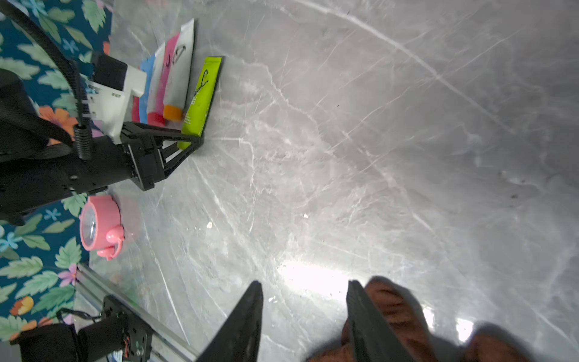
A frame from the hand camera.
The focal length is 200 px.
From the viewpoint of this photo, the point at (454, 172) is 18 cm away.
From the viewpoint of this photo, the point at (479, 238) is 17 cm away.
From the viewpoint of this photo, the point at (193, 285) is 35 cm away.
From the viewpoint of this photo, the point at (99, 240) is 46 cm away.
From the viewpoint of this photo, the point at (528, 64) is 16 cm away.
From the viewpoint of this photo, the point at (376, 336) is 6 cm away.
